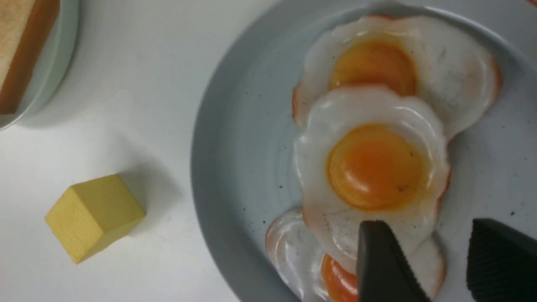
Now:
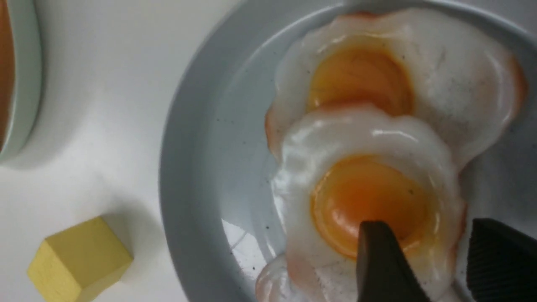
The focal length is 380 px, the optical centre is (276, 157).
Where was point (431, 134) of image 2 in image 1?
[429, 111]
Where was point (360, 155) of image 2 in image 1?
[373, 124]
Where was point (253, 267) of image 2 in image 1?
[263, 221]
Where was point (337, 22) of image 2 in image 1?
[363, 19]
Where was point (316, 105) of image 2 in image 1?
[337, 85]
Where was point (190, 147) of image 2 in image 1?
[220, 113]
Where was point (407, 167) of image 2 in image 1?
[410, 136]
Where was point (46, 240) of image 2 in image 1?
[72, 187]
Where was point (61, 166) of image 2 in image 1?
[81, 126]
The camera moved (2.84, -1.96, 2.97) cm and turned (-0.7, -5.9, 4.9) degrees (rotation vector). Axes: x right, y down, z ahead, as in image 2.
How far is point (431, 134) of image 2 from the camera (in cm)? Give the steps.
Match in image 1: (429, 111)
Lens distortion: small
Corrected for the turn = (429, 111) rotated by (0.7, 5.9, -4.9) degrees = (472, 89)
Shift in y = 89 − 134 = -45 px
Pixels from centre = 89 − 157 = -68 px
Depth = (focal length × move down − pixels from centre × move ahead) ÷ shift = (380 × (-1.96) − (-68) × 2.97) ÷ (-45) = (-744.8 − (-201.96)) ÷ (-45) = -542.84 ÷ (-45) = 12.1 cm
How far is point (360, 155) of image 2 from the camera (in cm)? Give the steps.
Match in image 1: (373, 124)
Lens distortion: small
Corrected for the turn = (373, 124) rotated by (0.7, 5.9, -4.9) degrees = (413, 108)
Shift in x = 413 − 360 = 53 px
Pixels from centre = 413 − 276 = 137 px
Depth = (focal length × move right − pixels from centre × move ahead) ÷ shift = (380 × 2.84 − 137 × 2.97) ÷ 53 = (1079.2 − 406.89) ÷ 53 = 672.31 ÷ 53 = 12.7 cm
